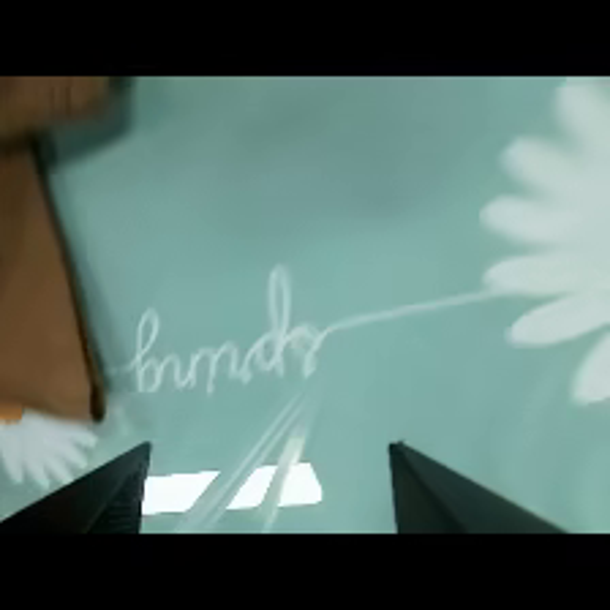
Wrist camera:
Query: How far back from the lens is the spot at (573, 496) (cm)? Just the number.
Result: 23.7
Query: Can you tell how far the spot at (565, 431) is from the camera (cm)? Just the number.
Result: 22.8
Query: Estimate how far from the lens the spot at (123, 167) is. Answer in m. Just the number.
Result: 0.258
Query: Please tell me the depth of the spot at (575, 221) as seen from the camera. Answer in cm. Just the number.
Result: 20.1
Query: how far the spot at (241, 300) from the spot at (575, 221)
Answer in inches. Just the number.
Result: 5.0
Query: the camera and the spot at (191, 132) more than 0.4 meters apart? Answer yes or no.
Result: No
